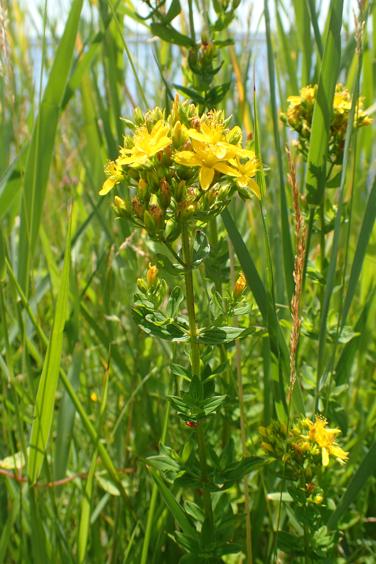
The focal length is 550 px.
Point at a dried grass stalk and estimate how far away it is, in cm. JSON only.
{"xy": [297, 269], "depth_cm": 16.8}
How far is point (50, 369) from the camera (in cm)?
18.8
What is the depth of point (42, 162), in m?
0.217
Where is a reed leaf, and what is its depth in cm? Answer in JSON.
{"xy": [50, 376], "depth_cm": 18.8}
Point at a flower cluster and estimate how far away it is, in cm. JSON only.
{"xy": [180, 169], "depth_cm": 16.5}
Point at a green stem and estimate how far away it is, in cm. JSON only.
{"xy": [195, 367], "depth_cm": 17.5}
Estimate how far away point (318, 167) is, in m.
0.202
